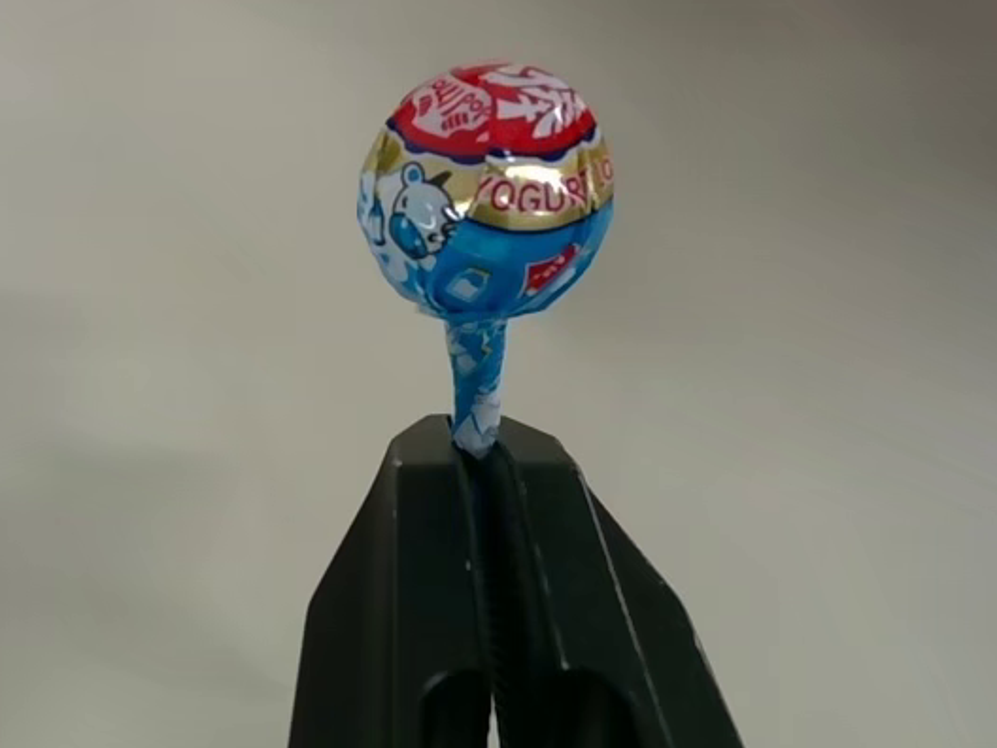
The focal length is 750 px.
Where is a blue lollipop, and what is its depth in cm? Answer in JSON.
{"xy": [488, 180], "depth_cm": 7.2}
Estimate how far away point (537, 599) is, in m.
0.064
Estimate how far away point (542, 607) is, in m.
0.063
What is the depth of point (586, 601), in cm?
6.4
